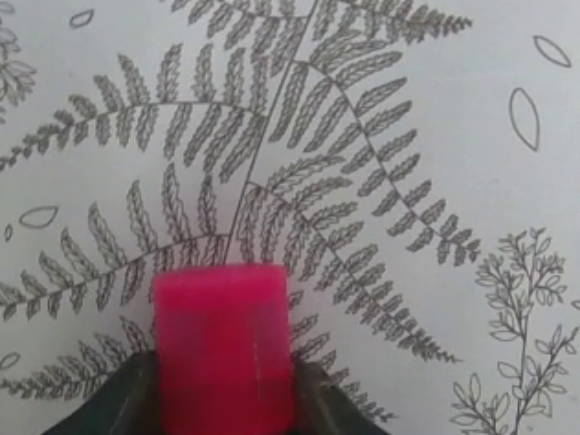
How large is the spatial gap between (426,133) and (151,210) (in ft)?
0.187

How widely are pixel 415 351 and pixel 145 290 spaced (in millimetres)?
58

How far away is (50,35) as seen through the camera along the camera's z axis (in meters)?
0.141

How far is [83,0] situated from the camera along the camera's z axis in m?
0.141

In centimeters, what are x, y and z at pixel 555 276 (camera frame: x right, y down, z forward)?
(5.4, 1.2, 15.1)

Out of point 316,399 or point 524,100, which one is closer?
point 316,399

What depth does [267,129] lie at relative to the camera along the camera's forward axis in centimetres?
14.5

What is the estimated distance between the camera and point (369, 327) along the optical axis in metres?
0.151

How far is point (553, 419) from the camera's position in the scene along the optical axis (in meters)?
0.155

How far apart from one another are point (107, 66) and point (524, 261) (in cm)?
9.2

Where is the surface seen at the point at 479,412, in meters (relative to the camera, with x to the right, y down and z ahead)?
(0.040, 0.042, 0.154)

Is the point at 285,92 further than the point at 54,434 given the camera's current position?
Yes

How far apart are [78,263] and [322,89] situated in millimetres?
61

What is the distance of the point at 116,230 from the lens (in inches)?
5.73

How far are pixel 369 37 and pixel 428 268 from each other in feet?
0.155

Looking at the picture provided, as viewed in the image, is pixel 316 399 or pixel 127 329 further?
pixel 127 329

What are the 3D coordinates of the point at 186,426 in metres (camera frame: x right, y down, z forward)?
(-0.020, 0.040, 0.133)

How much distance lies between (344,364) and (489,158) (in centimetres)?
5.1

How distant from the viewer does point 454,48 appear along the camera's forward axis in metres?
0.145

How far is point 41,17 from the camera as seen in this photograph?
0.141m

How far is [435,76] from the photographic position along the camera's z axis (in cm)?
14.6
